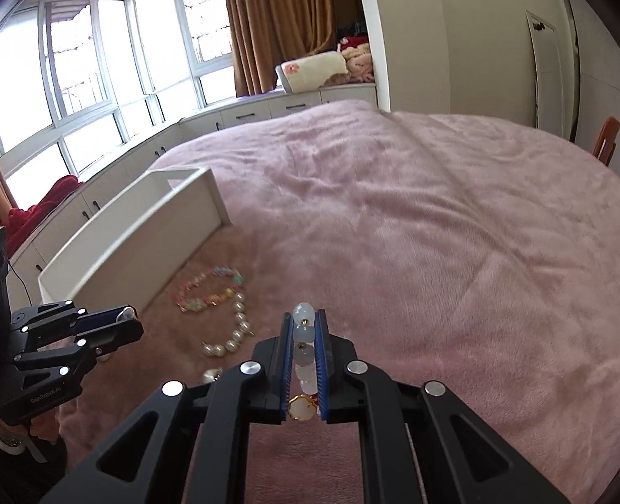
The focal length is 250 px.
1. please estimate depth for the white box seen at (141, 236)
(Unit: millimeters)
It's about 246 mm away.
2. Is the pink bedspread seen at (428, 211) further away from the camera than the spot at pixel (247, 46)? Reply YES or NO.
NO.
3. Give me the depth of the spot at pixel (348, 433). (Unit: millimeters)
About 138 mm from the camera.
4. How far away does the spot at pixel (171, 309) sit from the point where this was shot (millimeters)?
It's 266 mm away.
5. Check the photo: how much farther is the spot at pixel (166, 355) than the spot at pixel (413, 313) (millimeters)?
It's 34 mm farther away.
